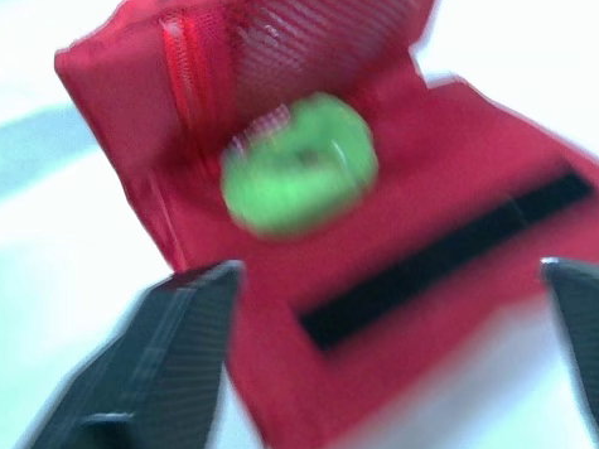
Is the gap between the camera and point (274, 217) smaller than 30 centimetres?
Yep

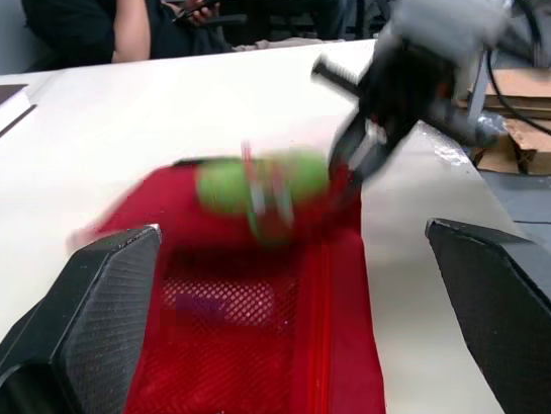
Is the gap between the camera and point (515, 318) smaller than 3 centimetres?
Nope

